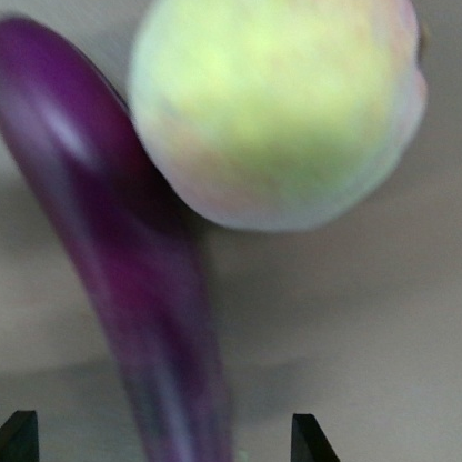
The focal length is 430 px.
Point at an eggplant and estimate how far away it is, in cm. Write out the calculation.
Position in the image: (123, 278)
Edges: (83, 284), (192, 237)
Size in the image = √((192 − 83)² + (284 − 237)²) = 119 px
Actual size ≈ 4.0 cm
Distance from the camera = focal length × actual size ÷ size in the image = 430 × 4.0 ÷ 119 = 14.5 cm
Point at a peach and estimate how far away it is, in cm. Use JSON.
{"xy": [279, 99], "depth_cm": 9.0}
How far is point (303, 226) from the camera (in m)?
0.12
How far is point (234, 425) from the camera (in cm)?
20.6
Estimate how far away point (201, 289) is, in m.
0.16
